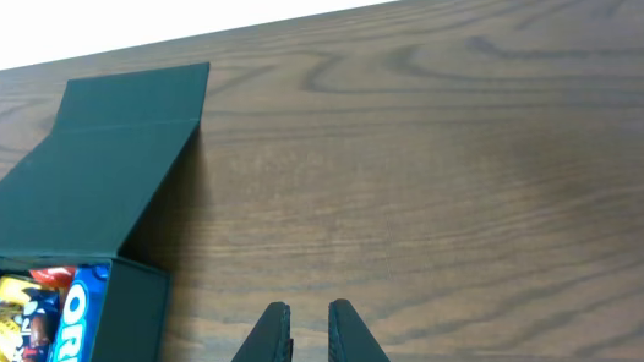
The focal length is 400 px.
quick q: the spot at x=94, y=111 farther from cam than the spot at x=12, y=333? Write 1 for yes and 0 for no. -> 1
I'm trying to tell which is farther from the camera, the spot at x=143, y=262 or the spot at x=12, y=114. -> the spot at x=12, y=114
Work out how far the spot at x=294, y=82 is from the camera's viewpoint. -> 41.9 cm
